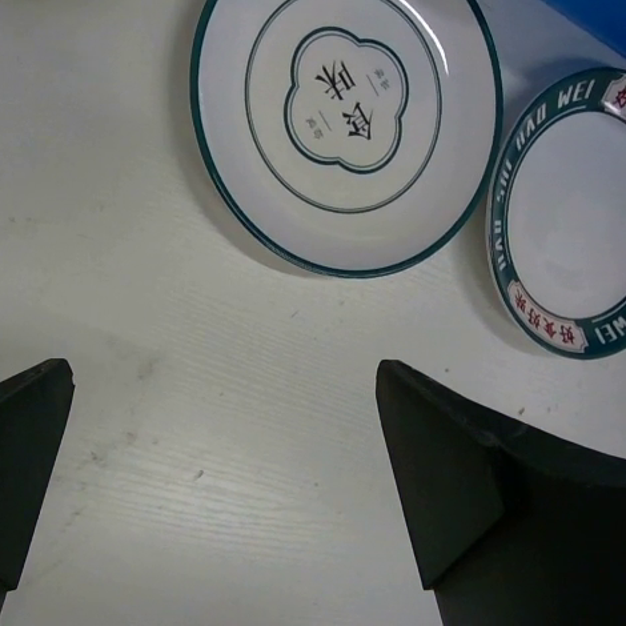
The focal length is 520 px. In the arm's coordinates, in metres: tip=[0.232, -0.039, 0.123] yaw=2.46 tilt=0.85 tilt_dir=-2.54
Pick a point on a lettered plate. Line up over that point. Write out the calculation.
Lettered plate: at (346, 103)
Going straight down, the gripper lands at: (166, 326)
Error right in the picture ≈ 0.099 m
Error up in the picture ≈ 0.118 m
Picture right, in the arm's axes = (cos(yaw), sin(yaw)) = (cos(2.46), sin(2.46)) = (-0.777, 0.630)
Picture up, in the arm's axes = (-sin(yaw), cos(yaw)) = (-0.630, -0.777)
Move = error right × picture right + error up × picture up = 0.099 × (-0.777, 0.630) + 0.118 × (-0.630, -0.777) = (-0.151, -0.029) m
Target = tip + move = (0.232, -0.039) + (-0.151, -0.029) = (0.081, -0.068) m
Length of the move = √((-0.151)² + (-0.029)²) = 0.154 m
Lined up to begin with (within 0.02 m)? 0.154 ≥ 0.02, so no
